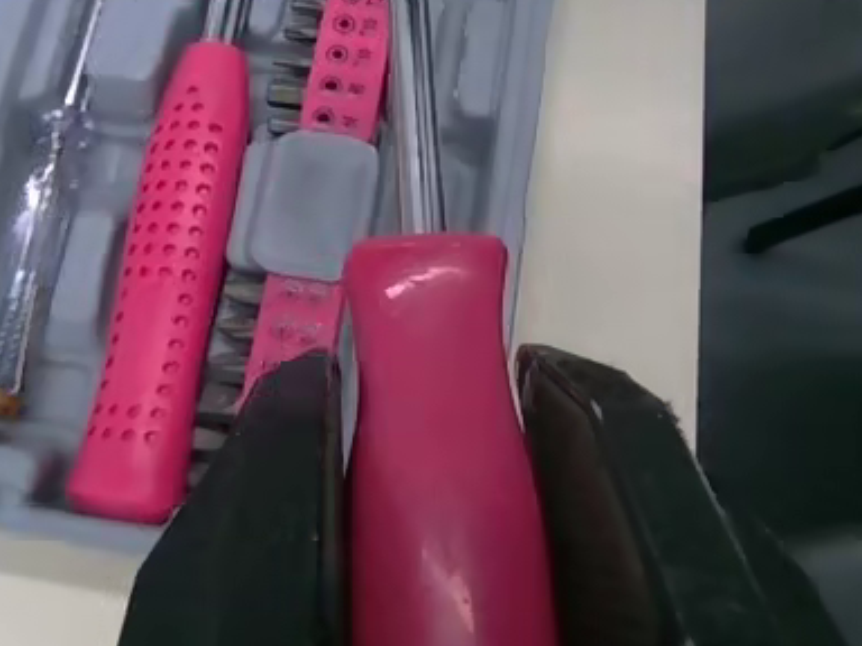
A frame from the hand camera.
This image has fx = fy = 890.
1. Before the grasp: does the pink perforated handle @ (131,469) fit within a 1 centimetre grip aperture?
No.
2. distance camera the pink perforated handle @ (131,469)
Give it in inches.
6
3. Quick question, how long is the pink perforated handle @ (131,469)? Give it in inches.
4
